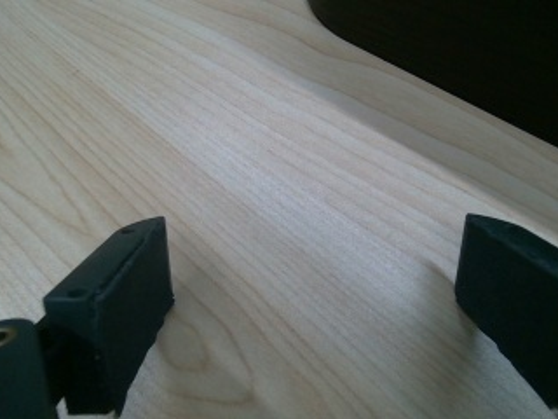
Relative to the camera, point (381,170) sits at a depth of 4.8 inches.
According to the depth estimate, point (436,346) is 3.8 inches from the camera.
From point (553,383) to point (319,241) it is 2.4 inches.
